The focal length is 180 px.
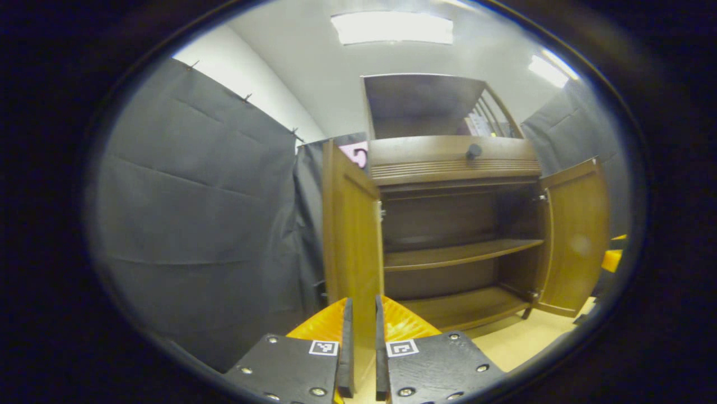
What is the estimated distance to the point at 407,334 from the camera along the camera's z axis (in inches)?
2.54

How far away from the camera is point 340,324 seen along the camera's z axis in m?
0.081

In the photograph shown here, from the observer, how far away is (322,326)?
7.7cm

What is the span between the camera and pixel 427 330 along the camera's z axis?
0.215 feet

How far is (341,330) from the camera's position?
74 mm
